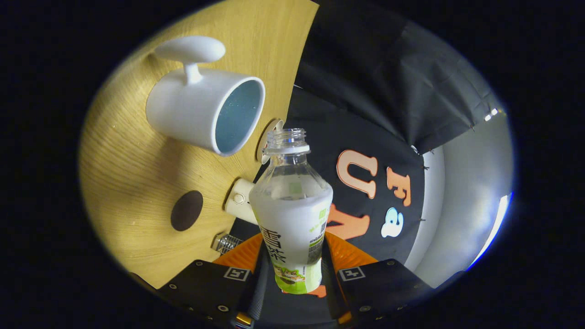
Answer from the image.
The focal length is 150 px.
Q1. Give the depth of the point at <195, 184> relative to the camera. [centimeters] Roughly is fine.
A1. Roughly 22 cm.

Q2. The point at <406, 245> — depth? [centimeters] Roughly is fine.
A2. It's 77 cm away.

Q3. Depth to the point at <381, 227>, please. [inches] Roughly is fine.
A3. 29 in.

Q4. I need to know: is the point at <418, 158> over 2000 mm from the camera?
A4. no

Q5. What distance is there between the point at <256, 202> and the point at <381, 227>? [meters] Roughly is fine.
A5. About 0.91 m, straight-line.

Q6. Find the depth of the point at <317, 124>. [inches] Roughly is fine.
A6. Depth: 34 in.

